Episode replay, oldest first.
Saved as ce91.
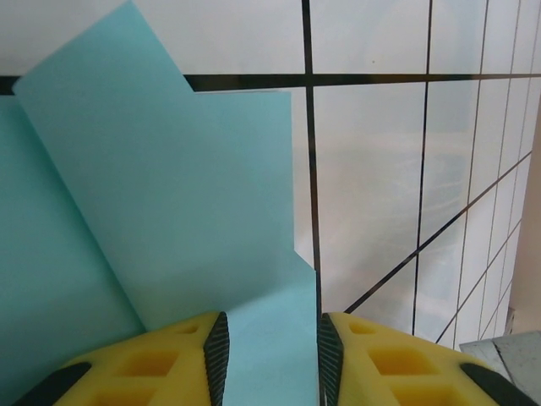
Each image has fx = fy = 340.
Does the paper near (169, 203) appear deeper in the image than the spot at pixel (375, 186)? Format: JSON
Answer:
{"estimate": false}
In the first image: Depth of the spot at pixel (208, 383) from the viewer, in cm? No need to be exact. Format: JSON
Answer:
{"estimate_cm": 7}
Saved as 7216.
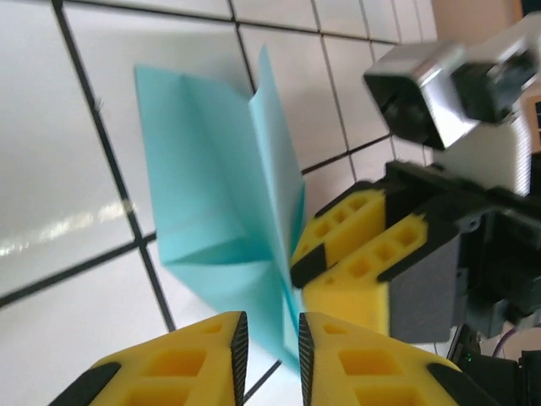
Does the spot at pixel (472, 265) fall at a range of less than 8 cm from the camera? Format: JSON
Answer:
{"estimate": false}
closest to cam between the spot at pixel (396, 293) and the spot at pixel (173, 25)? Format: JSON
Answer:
{"estimate": "spot at pixel (396, 293)"}
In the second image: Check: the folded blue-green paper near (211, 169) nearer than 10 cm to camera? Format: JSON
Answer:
{"estimate": false}
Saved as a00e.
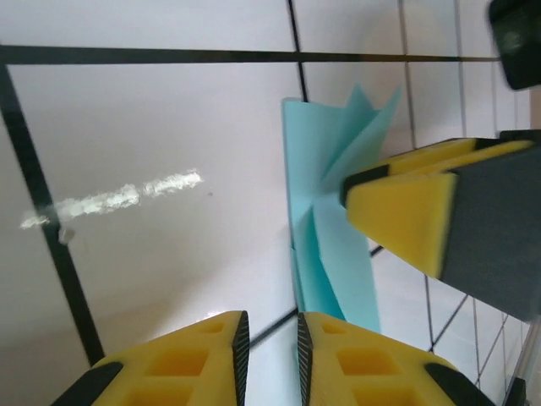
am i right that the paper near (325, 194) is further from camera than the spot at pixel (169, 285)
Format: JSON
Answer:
{"estimate": true}
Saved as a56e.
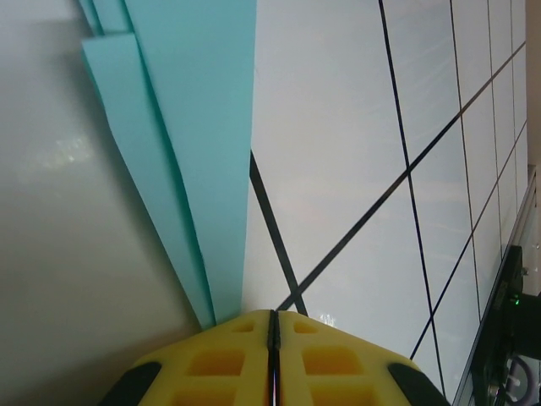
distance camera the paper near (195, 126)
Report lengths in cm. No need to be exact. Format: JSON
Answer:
{"estimate_cm": 8}
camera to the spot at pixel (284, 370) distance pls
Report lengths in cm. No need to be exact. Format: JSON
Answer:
{"estimate_cm": 6}
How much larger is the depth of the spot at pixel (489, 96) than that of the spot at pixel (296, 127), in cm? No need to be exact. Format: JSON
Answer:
{"estimate_cm": 18}
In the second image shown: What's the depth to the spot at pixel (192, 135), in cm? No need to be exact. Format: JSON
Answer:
{"estimate_cm": 17}
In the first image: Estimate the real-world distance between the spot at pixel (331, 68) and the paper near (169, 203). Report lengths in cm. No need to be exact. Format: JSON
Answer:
{"estimate_cm": 8}
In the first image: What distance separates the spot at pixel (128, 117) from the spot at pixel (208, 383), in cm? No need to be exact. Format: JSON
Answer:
{"estimate_cm": 6}
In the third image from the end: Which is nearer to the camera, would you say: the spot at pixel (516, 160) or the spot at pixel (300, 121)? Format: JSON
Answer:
{"estimate": "spot at pixel (516, 160)"}
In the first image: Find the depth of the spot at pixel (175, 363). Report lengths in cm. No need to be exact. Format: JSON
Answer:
{"estimate_cm": 6}
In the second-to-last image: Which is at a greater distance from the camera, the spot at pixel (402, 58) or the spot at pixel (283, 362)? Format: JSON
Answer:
{"estimate": "spot at pixel (402, 58)"}
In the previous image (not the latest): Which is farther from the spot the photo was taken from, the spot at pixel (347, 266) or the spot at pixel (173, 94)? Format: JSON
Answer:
{"estimate": "spot at pixel (347, 266)"}
